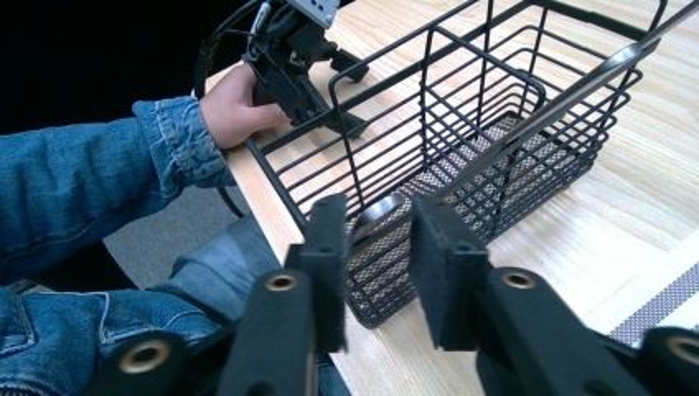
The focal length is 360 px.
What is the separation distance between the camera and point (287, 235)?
314 mm

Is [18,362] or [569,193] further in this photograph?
[569,193]

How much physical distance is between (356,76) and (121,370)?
1.313 feet

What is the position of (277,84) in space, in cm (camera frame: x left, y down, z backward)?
(6.4, -10.2, -32.3)

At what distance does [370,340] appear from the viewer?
24.5 centimetres

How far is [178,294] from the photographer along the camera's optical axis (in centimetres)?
38.4

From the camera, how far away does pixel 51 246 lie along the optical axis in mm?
354

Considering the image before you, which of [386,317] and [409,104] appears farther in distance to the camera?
[409,104]

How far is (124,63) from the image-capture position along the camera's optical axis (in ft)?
3.562

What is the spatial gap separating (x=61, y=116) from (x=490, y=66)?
1.233m

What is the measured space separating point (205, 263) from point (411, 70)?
314 mm

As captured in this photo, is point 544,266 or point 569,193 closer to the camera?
point 544,266

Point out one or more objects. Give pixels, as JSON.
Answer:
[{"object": "utensil handle", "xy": [375, 216]}]

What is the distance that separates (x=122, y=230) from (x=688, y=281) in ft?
4.630

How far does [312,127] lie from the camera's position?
0.197 metres

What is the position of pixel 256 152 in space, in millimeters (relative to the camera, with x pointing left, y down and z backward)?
(47, -23, -181)

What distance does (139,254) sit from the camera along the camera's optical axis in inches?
45.64

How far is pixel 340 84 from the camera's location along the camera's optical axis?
1.402ft
